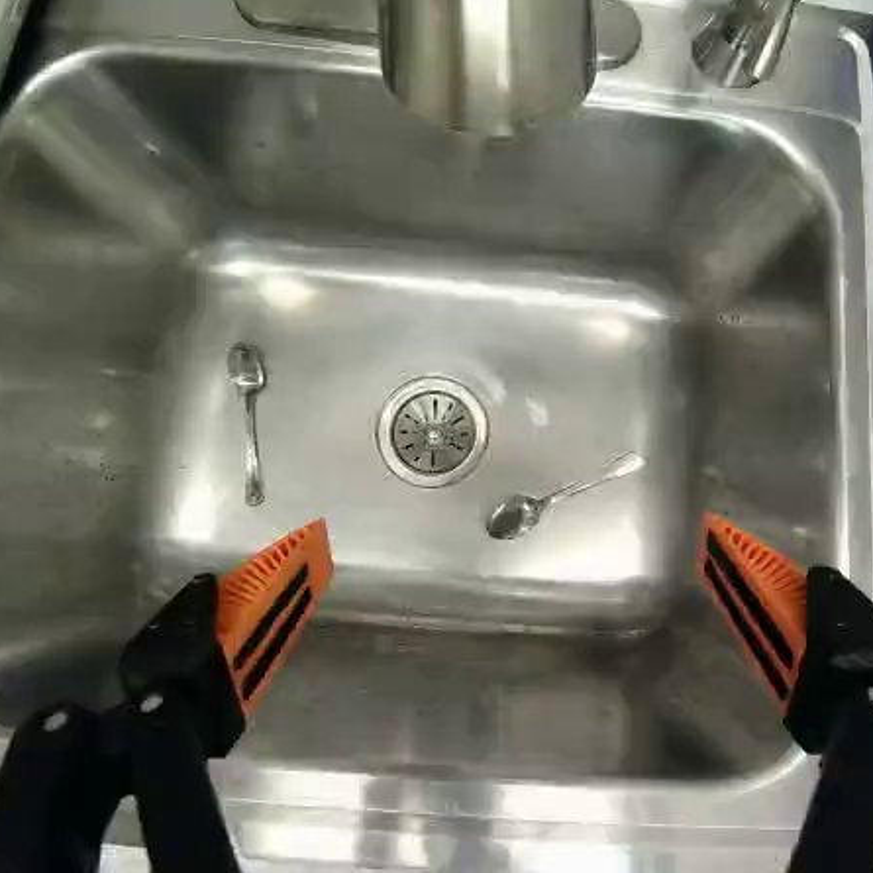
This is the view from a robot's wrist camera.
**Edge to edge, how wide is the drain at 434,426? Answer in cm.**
Around 11.2 cm, I'd say.

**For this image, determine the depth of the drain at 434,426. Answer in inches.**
It's about 19.3 in away.

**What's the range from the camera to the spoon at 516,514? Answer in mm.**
Its depth is about 477 mm.

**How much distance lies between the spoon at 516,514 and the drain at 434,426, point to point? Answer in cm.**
Best guess: 12.4 cm.

